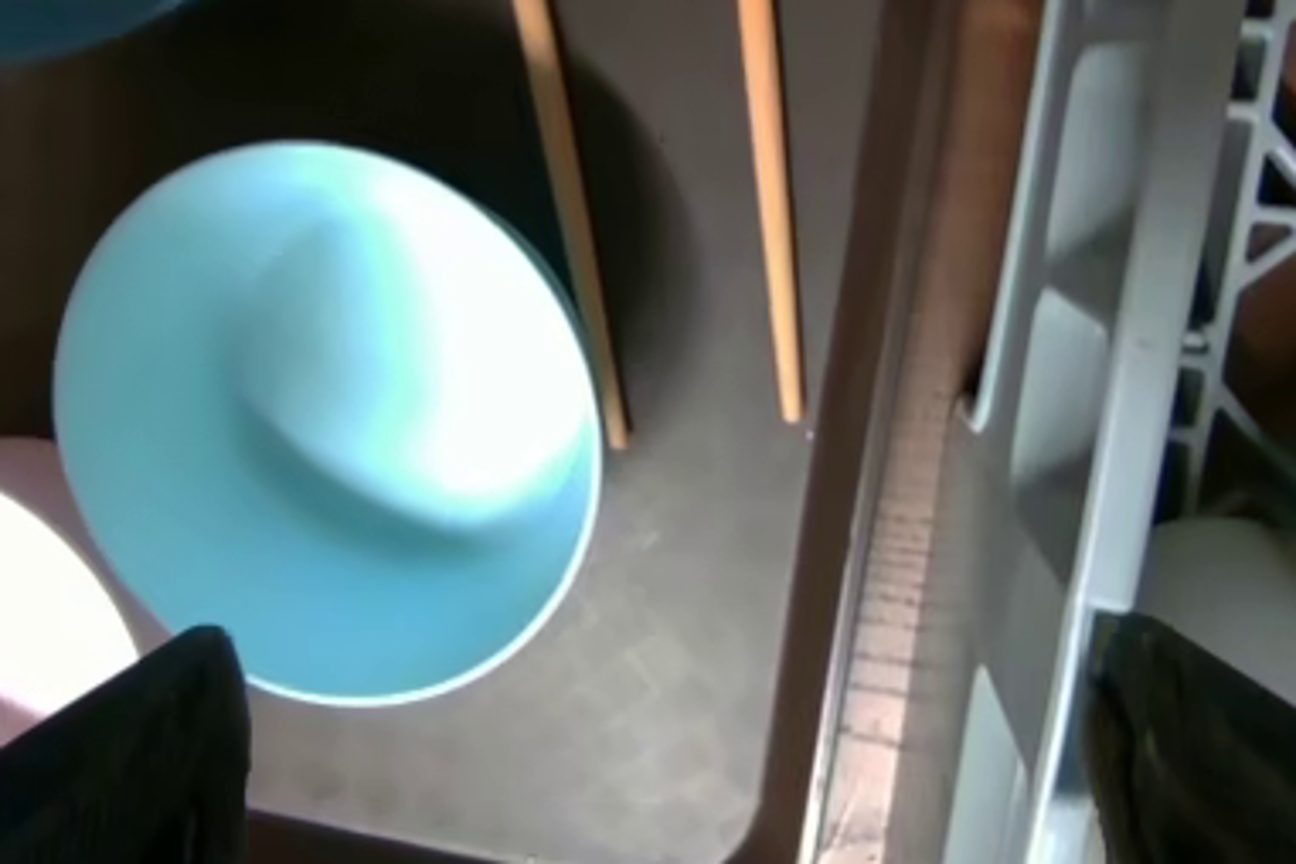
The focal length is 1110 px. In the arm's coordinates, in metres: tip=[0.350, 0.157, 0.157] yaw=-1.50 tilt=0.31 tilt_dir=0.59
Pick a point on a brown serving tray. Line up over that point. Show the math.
Brown serving tray: pixel (586, 794)
Where the gripper would land: (765, 356)
Gap right in the picture ≈ -0.043 m
Gap up in the picture ≈ -0.118 m
Picture right, in the arm's axes = (cos(yaw), sin(yaw)) = (cos(-1.50), sin(-1.50)) = (0.071, -0.997)
Picture up, in the arm's axes = (-sin(yaw), cos(yaw)) = (0.997, 0.071)
Move = gap right * picture right + gap up * picture up = -0.043 * (0.071, -0.997) + (-0.118) * (0.997, 0.071) = (-0.121, 0.034) m
New position = tip + move = (0.350, 0.157) + (-0.121, 0.034) = (0.229, 0.191) m
Length of the move = sqrt((-0.121)^2 + 0.034^2) = 0.126 m
Lined up before moving (within 0.02 m)? 0.126 >= 0.02, so no
